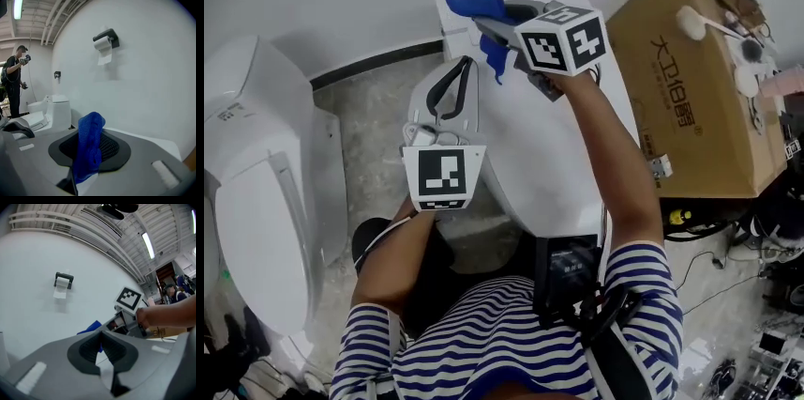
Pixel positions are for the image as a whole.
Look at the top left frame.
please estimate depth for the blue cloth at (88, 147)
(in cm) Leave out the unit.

7.1

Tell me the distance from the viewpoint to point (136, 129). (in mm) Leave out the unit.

343

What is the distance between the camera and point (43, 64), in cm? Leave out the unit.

133.8

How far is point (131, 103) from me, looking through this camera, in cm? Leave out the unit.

35.7

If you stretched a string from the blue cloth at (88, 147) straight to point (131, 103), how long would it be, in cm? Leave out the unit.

36.8

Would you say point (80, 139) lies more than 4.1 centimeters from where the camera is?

Yes.

